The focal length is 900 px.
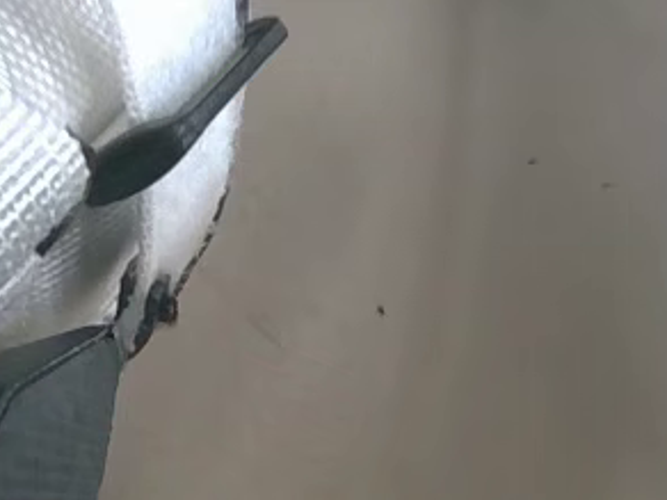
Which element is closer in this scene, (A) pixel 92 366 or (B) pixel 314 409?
(A) pixel 92 366

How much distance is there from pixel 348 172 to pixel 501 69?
0.056 meters

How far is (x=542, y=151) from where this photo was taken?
196mm

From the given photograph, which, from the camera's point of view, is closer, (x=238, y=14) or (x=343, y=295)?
(x=238, y=14)

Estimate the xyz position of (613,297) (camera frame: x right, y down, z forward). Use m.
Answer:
(0.057, 0.010, 0.181)

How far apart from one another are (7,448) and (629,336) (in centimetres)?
13.5

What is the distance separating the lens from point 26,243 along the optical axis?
7.8 centimetres

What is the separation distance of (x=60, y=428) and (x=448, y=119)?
0.410 ft

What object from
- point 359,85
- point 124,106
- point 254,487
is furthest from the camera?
point 359,85

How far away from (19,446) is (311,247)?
87mm

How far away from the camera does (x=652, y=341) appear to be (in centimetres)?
17.9

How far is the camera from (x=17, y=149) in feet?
0.260

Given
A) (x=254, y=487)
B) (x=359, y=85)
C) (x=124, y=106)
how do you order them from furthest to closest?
(x=359, y=85), (x=254, y=487), (x=124, y=106)

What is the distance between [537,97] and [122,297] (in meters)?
0.129

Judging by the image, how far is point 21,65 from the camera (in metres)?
0.083

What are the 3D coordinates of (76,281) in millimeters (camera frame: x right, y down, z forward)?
(-27, 3, 95)

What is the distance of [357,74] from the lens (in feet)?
0.605

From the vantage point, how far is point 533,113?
20.2 cm

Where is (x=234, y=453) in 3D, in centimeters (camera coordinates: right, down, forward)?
(-1.4, 3.0, 13.0)

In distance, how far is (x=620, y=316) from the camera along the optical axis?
7.04 inches

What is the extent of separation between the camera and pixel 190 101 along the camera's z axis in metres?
0.097

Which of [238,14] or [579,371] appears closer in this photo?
[238,14]

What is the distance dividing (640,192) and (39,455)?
0.527 ft
